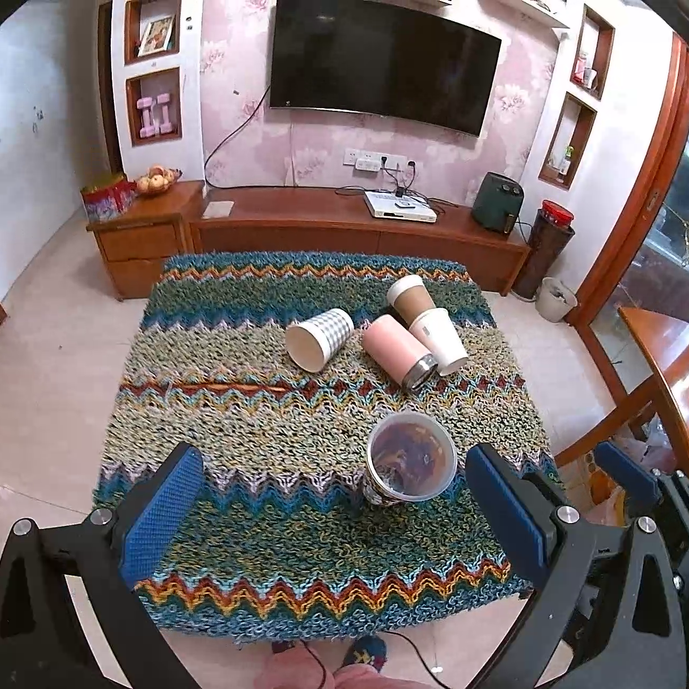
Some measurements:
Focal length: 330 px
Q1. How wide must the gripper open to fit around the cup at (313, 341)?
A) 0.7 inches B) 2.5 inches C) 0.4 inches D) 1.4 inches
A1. B) 2.5 inches

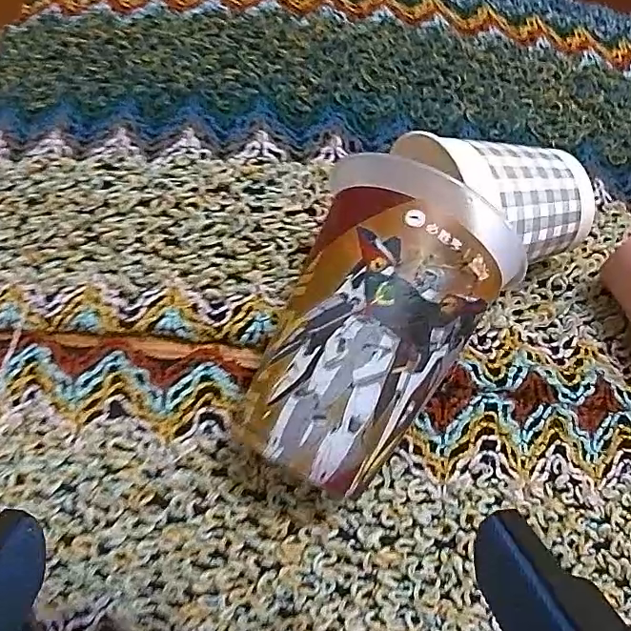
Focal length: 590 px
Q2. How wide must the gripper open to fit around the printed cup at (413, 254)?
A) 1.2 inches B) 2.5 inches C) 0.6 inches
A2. B) 2.5 inches

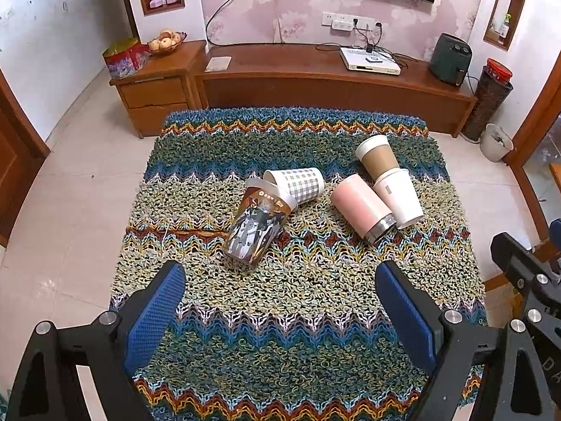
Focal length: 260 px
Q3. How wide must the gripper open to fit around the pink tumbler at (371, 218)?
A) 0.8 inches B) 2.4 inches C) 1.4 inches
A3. B) 2.4 inches

